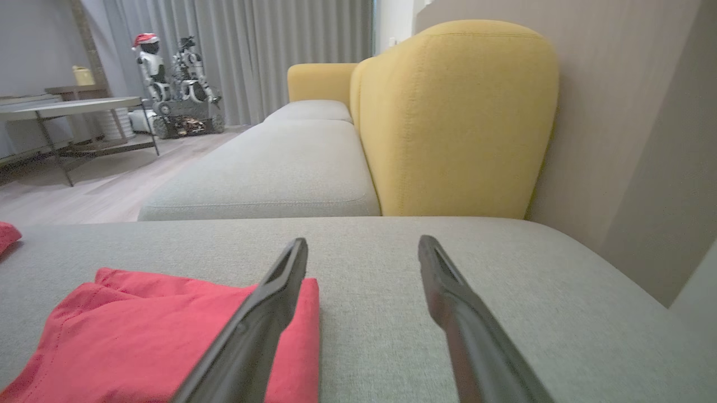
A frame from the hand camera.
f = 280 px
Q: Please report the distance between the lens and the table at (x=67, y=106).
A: 1618 millimetres
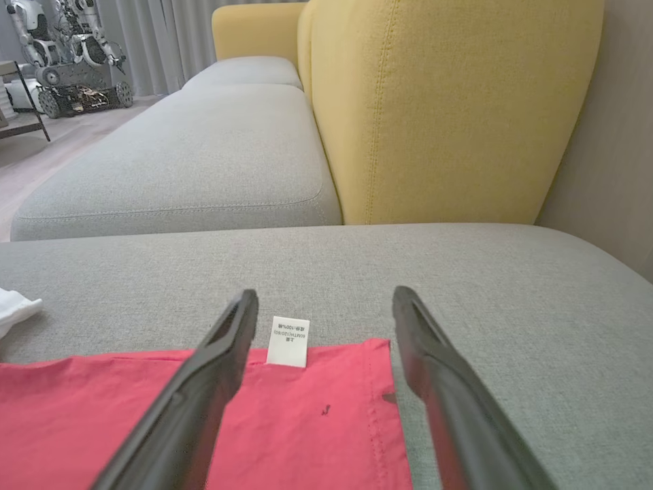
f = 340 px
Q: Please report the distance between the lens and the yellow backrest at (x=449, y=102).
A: 431 millimetres
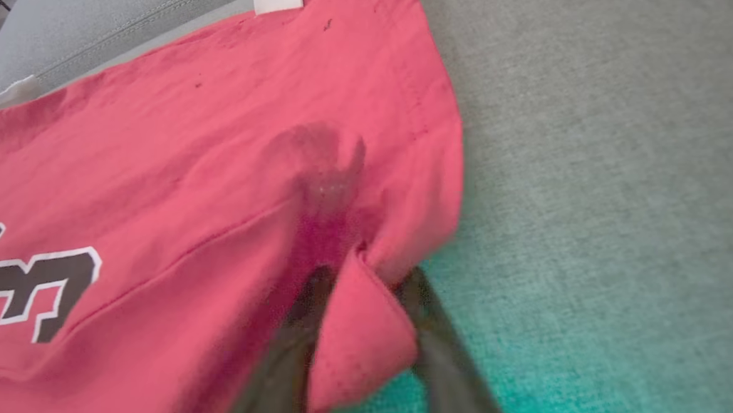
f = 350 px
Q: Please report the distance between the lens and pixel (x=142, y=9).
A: 392 millimetres
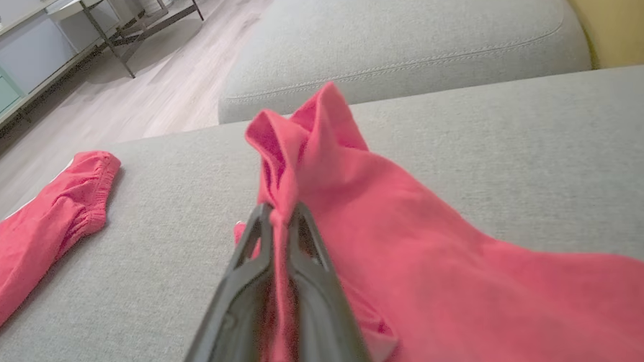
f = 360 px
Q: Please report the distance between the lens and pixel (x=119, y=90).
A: 1882 millimetres
